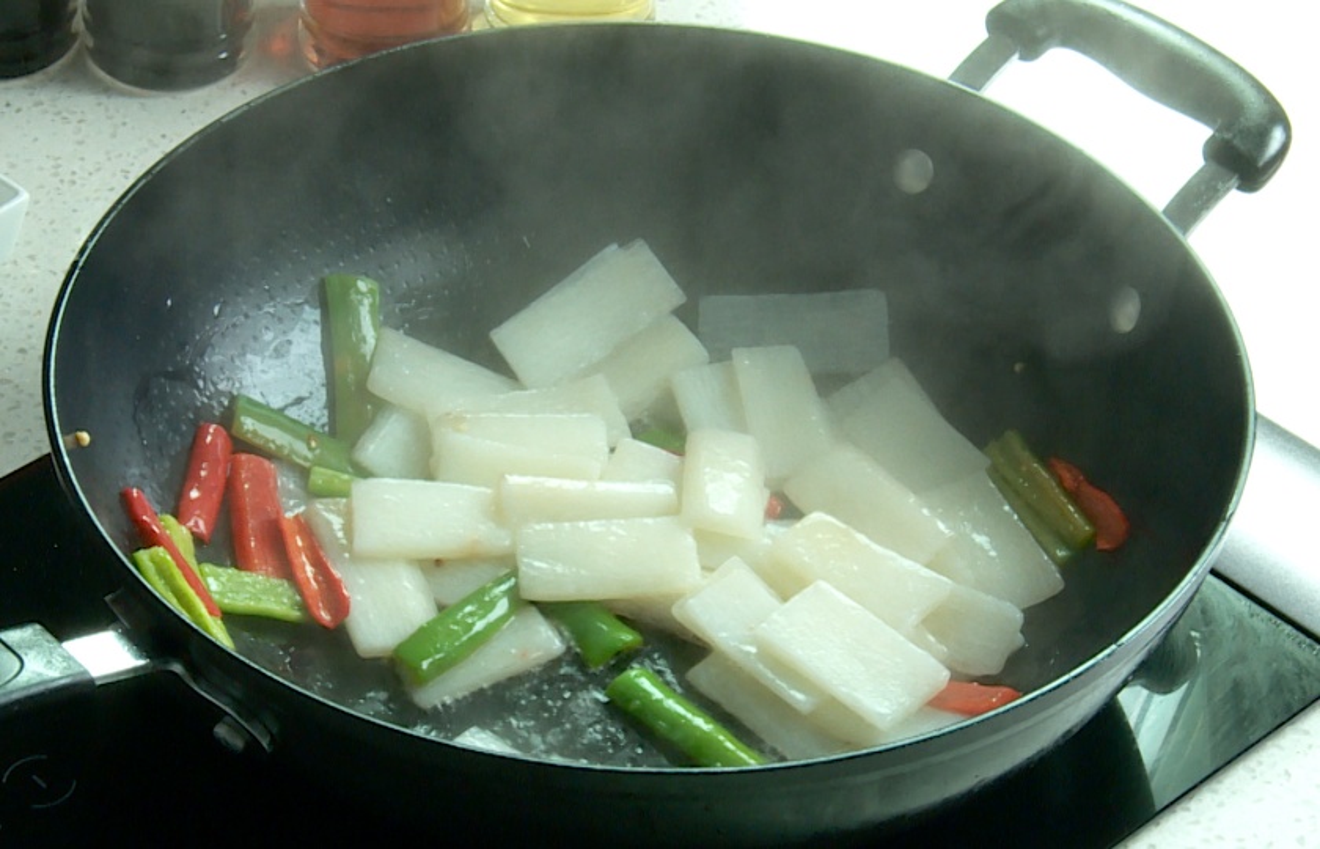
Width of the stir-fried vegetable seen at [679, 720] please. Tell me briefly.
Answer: That'd be about 1.1 centimeters.
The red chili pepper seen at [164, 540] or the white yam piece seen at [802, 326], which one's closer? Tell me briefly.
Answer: Should be the red chili pepper.
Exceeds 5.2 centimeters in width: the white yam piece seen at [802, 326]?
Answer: no
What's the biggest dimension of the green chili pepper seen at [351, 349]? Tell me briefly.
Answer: 4.6 centimeters, roughly.
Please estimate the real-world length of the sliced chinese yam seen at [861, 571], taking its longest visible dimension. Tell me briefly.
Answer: around 4.4 centimeters
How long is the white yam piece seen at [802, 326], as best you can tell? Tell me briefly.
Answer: About 5.6 centimeters, I think.
